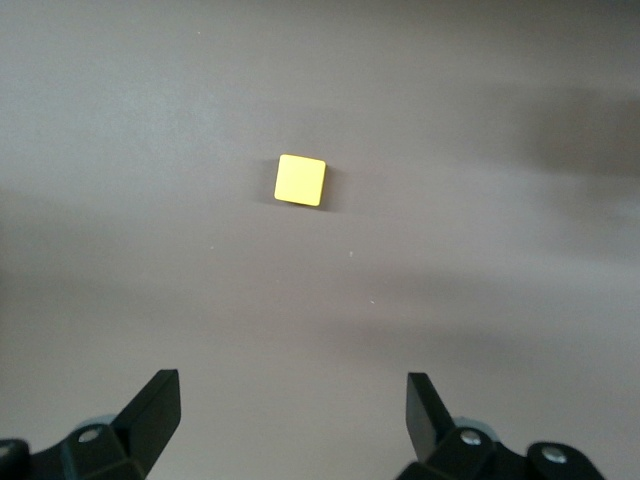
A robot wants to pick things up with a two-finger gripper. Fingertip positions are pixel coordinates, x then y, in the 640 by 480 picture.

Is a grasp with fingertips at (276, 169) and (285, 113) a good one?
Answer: No

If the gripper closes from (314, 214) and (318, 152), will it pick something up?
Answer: Yes

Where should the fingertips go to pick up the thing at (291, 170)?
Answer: [[271, 176], [331, 185]]

